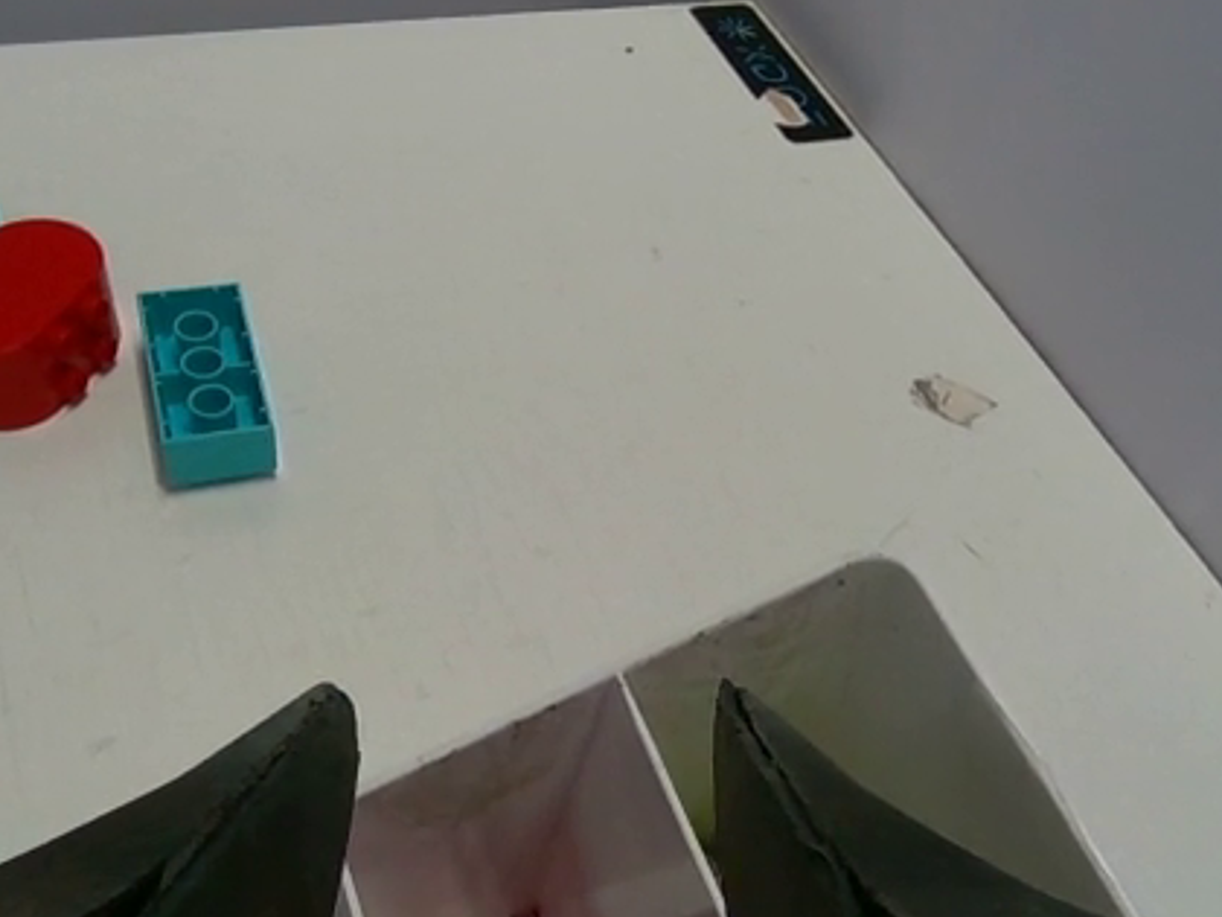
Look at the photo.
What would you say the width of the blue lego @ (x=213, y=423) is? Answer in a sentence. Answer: The real-world width of the blue lego @ (x=213, y=423) is close to 3.2 cm.
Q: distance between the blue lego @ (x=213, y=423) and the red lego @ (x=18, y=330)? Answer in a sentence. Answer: Taking depth into account, the blue lego @ (x=213, y=423) and the red lego @ (x=18, y=330) are 6.0 cm apart.
